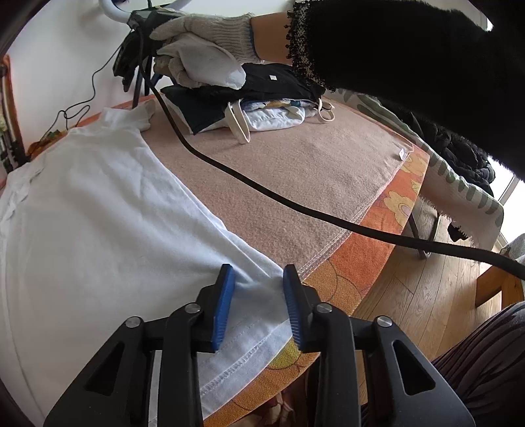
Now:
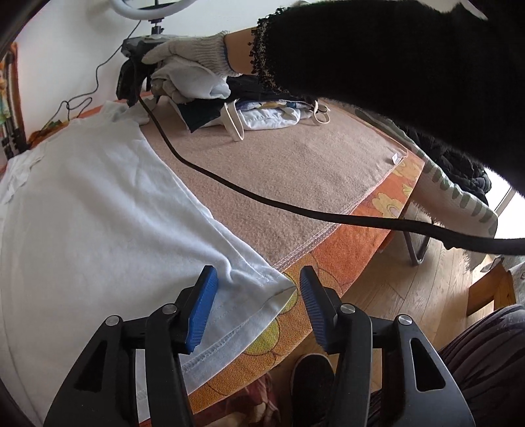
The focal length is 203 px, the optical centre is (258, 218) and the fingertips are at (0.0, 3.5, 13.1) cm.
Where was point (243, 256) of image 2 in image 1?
[262, 268]
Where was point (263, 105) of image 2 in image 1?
[267, 105]
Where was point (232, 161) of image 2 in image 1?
[240, 166]
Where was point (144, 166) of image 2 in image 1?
[149, 175]
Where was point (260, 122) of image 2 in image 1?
[265, 123]
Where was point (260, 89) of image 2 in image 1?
[265, 88]
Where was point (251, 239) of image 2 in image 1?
[268, 250]
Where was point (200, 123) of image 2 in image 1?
[203, 125]
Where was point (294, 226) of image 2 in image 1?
[310, 233]
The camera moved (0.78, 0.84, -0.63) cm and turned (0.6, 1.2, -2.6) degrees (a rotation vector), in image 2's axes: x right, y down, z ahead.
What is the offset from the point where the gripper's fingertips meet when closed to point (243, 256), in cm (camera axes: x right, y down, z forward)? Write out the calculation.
Same point in image 1: (262, 268)
Lens distortion: small
Without the rotation = (262, 268) rotated by (-0.6, -1.2, 2.6) degrees = (255, 270)
Shift in y = 270 - 256 = 14 px
Pixels from centre = 270 - 218 = 52 px
Depth = (focal length · move down - pixels from centre · move ahead) / shift = (203 · 0.84 - 52 · (-0.63)) / 14 = (170.52 - (-32.76)) / 14 = 203.28 / 14 = 14.5 cm
Right of the camera = (x - centre x) · depth / focal length = (243 - 258) · 14.5 / 203 = -1.1 cm
Down from the camera = (y - centre y) · depth / focal length = (256 - 218) · 14.5 / 203 = 2.7 cm
From the fingertips = (right, down, depth) - fingertips = (-1.1, 2.7, 14.5) - (0.0, 3.5, 13.1) = (-1.1, -0.8, 1.4) cm
Would closing now pinch that exact spot? no
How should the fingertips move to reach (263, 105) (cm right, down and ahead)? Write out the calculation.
Same point in image 1: (267, 105)
Lens distortion: too large to triangulate
Estimated depth ≈ 28.2 cm
Right of the camera ≈ 0.8 cm
Down from the camera ≈ -17.5 cm
From the fingertips = (right, down, depth) - fingertips = (0.8, -17.5, 28.2) - (0.0, 3.5, 13.1) = (0.8, -21.0, 15.1) cm
Would closing now pinch that exact spot? no
